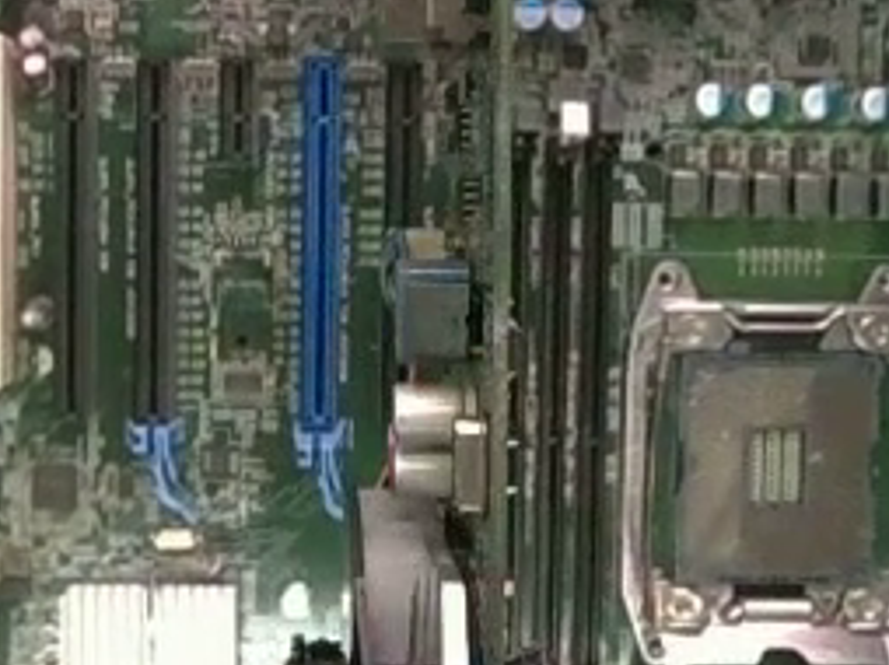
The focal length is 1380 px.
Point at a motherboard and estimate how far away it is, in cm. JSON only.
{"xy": [677, 232], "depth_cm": 34.6}
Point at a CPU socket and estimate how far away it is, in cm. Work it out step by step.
Position in the image: (778, 519)
Edge pixels: (777, 302), (777, 649)
Span in the image = 649 - 302 = 347 px
True span ≈ 8.7 cm
Distance = focal length * true span / span in the image = 1380 * 8.7 / 347 = 34.6 cm
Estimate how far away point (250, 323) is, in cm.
34.7
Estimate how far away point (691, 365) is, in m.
0.346
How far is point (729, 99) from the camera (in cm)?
34.3
